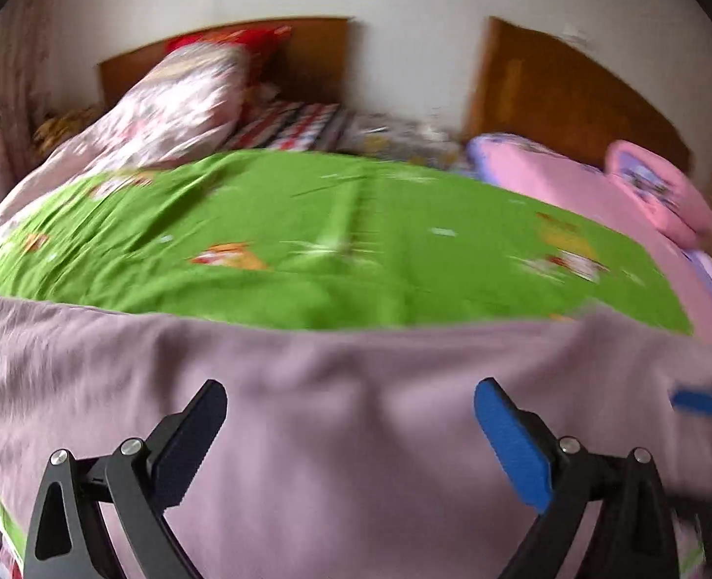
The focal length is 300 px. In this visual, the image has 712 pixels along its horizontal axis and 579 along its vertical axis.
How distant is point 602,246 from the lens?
36.1 centimetres

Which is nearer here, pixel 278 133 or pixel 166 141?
pixel 166 141

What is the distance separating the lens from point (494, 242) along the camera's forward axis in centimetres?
30.5

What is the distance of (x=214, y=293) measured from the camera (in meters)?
0.207

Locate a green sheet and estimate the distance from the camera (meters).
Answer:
(304, 250), 0.256 meters

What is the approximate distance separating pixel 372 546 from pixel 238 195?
331 millimetres

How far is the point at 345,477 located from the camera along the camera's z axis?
120 millimetres

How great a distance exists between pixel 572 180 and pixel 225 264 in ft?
3.919

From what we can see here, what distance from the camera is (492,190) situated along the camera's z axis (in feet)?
1.312

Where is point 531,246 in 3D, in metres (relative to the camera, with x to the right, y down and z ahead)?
(0.205, -0.052, 0.313)

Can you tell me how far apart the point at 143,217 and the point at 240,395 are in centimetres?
23.5

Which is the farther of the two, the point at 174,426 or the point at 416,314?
the point at 416,314

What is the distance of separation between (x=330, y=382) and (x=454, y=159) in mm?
1165

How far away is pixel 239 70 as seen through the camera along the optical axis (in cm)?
85.3

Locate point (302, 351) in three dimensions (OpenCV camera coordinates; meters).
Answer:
(-0.030, 0.034, 0.166)

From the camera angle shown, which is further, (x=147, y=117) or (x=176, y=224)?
(x=147, y=117)

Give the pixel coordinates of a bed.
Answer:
(107, 88)

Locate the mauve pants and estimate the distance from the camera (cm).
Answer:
(328, 442), 13.0 cm

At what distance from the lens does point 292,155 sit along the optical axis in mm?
391

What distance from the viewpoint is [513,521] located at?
10.3 cm
